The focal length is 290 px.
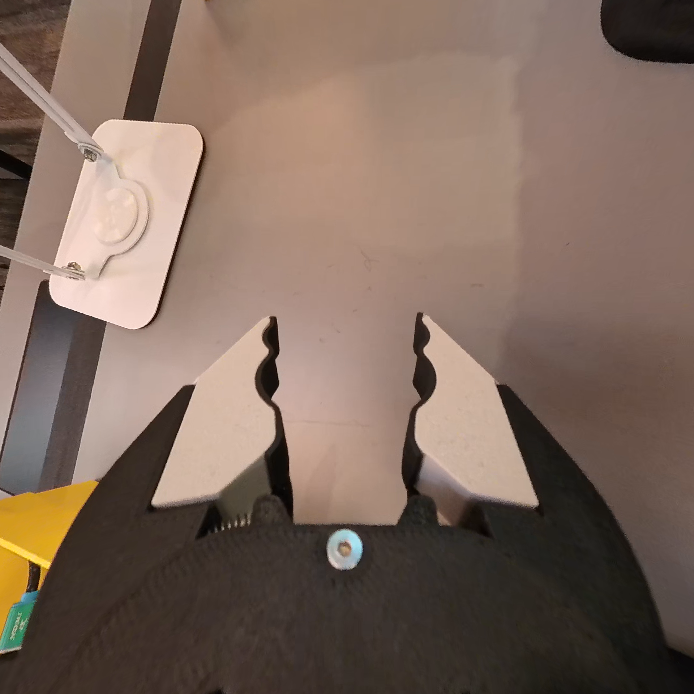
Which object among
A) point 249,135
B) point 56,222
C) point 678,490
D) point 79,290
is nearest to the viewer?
point 678,490

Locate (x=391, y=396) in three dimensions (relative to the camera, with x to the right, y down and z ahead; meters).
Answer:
(0.036, 0.041, 0.240)

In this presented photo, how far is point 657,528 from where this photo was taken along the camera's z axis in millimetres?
189

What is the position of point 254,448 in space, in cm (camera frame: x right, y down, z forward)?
(-2.2, 2.5, 7.1)

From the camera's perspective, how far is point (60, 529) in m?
0.219

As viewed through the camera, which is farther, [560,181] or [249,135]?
[249,135]

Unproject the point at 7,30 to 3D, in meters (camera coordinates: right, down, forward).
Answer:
(-1.867, -1.744, 1.602)

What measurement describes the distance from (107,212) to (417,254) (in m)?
0.342

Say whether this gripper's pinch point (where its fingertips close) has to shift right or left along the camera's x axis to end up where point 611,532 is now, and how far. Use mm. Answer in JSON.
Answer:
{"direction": "right", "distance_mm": 50}

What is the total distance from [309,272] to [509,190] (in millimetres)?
176

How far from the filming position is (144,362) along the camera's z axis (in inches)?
12.07

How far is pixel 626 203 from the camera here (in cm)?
20.8

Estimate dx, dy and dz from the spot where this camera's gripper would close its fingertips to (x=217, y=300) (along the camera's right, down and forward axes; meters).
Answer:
(-0.129, -0.030, 0.138)

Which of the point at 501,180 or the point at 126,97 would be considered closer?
the point at 501,180

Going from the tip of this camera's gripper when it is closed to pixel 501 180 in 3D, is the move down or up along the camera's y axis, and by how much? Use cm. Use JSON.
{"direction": "up", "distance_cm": 11.6}

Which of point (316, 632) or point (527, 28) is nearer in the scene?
point (316, 632)

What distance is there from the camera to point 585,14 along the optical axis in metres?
0.225

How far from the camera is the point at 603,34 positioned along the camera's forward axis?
221mm

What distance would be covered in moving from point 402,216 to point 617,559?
0.248 meters

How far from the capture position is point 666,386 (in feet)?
0.637

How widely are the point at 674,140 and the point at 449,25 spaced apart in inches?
7.85

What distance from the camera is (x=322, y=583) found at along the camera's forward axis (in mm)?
45

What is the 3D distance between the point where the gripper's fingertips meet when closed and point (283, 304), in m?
0.136

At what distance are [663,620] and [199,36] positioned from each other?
25.50 inches

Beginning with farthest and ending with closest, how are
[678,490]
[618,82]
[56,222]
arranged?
[56,222]
[618,82]
[678,490]

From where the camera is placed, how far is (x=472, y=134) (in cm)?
24.0

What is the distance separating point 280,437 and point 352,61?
0.353 m
